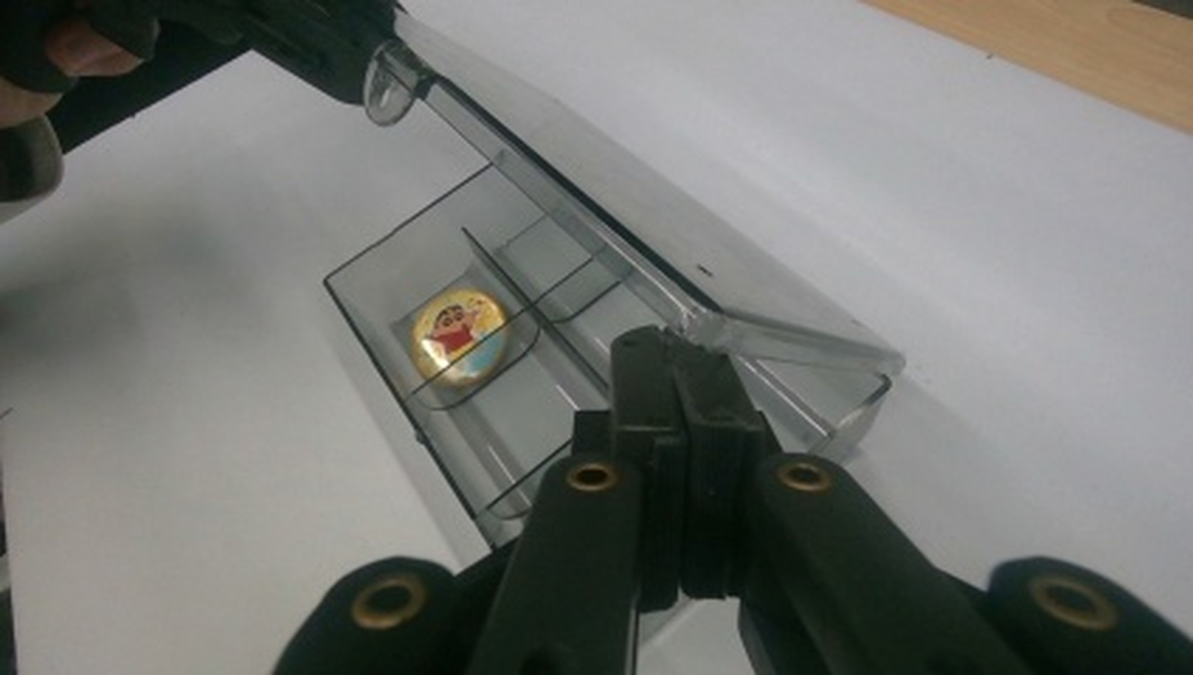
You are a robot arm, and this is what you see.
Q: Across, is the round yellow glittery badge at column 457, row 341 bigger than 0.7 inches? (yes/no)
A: yes
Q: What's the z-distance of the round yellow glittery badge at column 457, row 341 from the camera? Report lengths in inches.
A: about 10.4 inches
